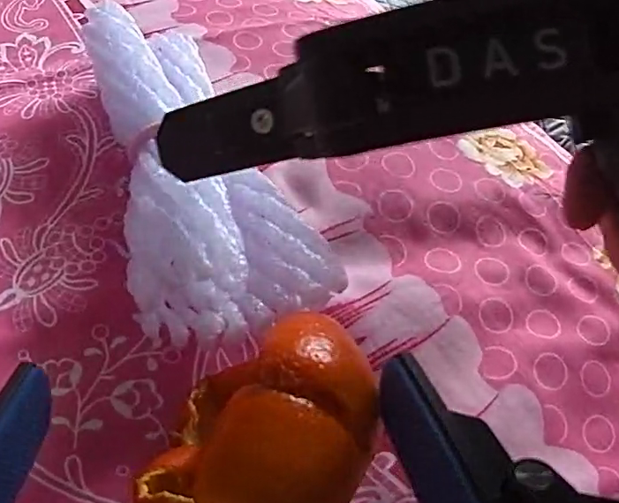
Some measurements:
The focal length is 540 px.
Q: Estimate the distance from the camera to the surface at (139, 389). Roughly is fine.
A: 14 cm
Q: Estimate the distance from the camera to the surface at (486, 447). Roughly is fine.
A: 9 cm
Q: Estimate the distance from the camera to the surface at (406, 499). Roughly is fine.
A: 14 cm
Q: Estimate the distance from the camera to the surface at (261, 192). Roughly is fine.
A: 16 cm
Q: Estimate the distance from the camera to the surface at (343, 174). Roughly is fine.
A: 22 cm
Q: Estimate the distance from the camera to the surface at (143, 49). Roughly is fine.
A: 19 cm
